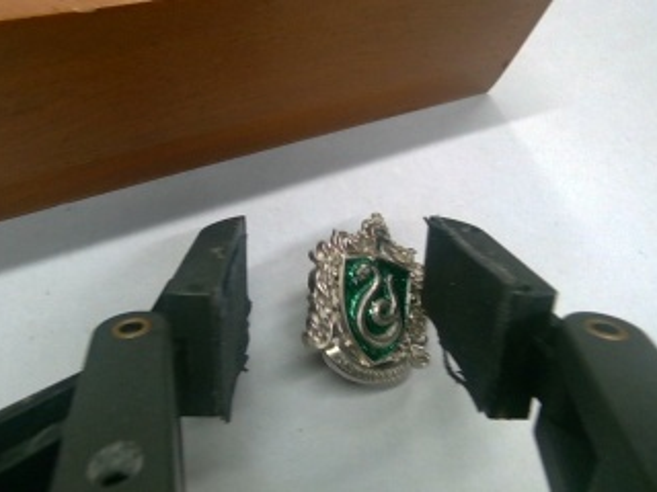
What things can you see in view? I can see a small silver and green crest, a brown wooden object, a white surface and my two black gripper fingers.
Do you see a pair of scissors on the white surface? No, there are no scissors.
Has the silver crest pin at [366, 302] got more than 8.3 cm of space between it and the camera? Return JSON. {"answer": true}
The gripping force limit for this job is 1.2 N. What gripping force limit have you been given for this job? My gripping force limit is 1.2 N.
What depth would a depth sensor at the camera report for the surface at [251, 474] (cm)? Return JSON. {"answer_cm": 9.0}
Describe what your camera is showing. My black gripper fingers are open on either side of a small ornate silver crest with a green shield and a snake-like design, resting on a white surface near a brown wooden object.
